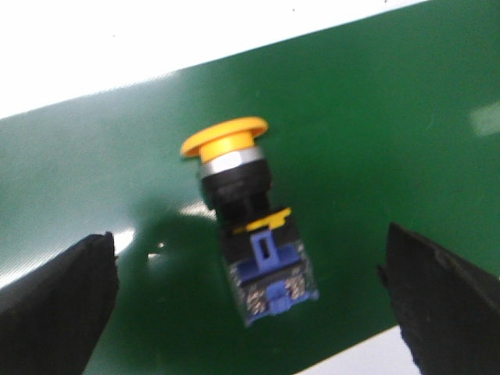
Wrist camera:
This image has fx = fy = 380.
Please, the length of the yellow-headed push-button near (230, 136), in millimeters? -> 40
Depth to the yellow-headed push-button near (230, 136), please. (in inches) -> 6.1
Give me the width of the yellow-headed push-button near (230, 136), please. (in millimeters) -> 12
